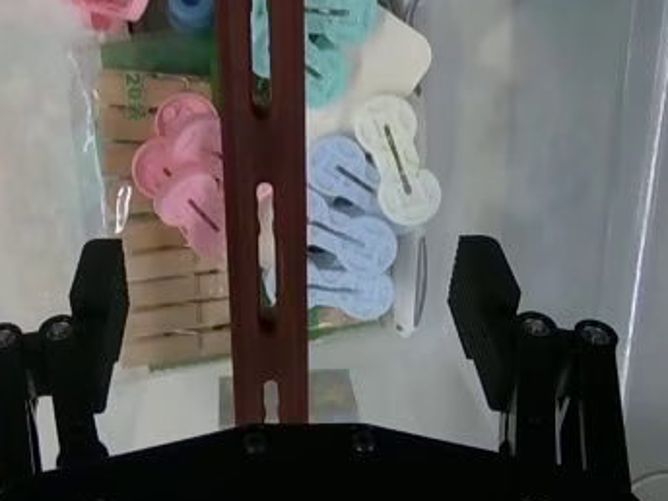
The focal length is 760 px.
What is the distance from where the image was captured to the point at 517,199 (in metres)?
0.374

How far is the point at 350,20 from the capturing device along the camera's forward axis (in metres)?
0.286

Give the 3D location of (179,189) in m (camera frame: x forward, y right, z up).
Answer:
(0.282, -0.058, 0.023)

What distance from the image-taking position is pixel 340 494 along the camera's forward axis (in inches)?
4.60

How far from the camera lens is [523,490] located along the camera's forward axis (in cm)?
12.1

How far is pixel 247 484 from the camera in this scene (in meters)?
0.117

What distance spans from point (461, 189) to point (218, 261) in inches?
4.84

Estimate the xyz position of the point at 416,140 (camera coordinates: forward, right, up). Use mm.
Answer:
(341, 35, 49)

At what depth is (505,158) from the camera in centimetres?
36.4

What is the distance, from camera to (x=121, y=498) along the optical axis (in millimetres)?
113

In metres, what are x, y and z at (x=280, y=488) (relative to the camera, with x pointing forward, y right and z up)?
(0.117, -0.008, -0.035)

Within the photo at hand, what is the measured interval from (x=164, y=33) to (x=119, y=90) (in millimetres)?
29

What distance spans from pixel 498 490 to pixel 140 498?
5.3 cm

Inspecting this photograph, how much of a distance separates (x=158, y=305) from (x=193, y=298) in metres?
0.016

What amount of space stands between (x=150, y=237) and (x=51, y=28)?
0.096 m

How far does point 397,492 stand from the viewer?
11.8 centimetres

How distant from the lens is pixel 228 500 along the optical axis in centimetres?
11.4
